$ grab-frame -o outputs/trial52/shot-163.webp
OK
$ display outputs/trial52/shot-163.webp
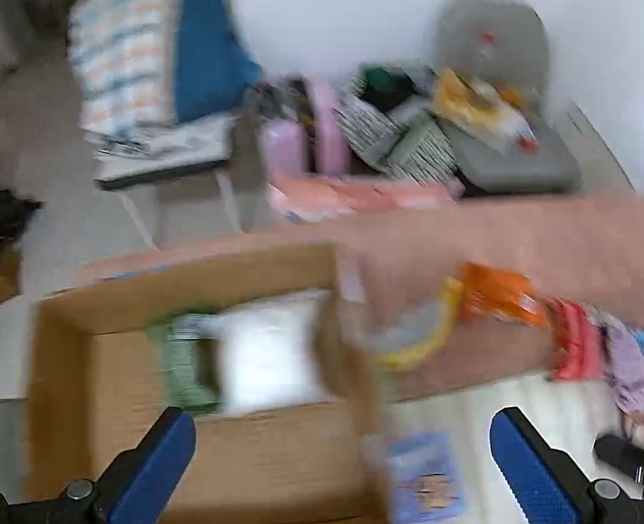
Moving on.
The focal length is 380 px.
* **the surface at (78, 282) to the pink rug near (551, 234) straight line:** 63 cm
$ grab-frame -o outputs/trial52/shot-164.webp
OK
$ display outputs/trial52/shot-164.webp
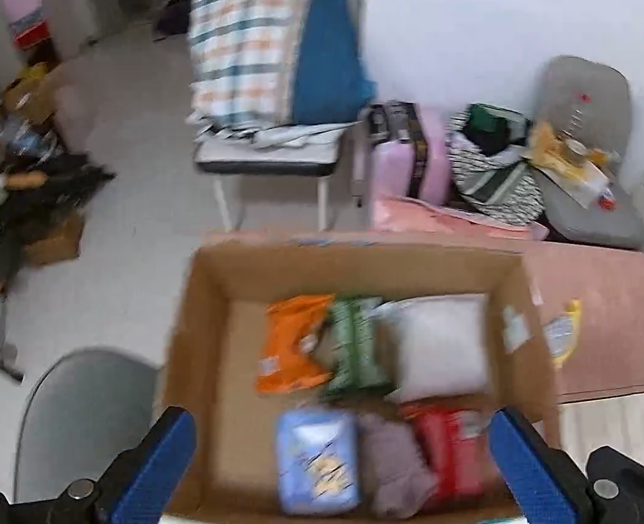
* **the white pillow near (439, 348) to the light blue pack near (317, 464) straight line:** 15 cm
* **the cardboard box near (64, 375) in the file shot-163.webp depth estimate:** 32 cm
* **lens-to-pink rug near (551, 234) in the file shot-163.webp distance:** 44 cm
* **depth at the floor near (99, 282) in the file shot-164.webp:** 127 cm
